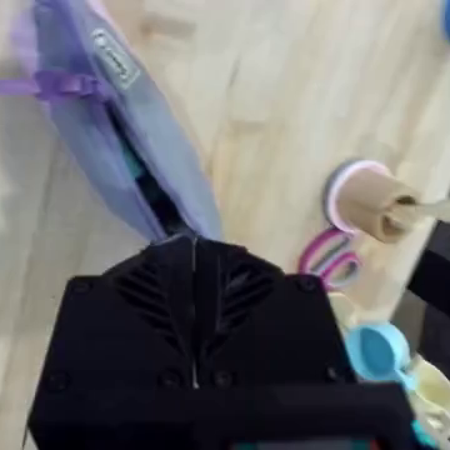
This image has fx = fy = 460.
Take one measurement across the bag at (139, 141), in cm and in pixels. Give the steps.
Real size ~ 19.9 cm
Endpoints: (29, 30), (219, 222)
Size in the image = sqrt((219 - 29)**2 + (222 - 30)**2) = 270 px
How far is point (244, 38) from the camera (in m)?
0.395
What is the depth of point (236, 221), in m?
0.460
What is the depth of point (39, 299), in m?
0.421
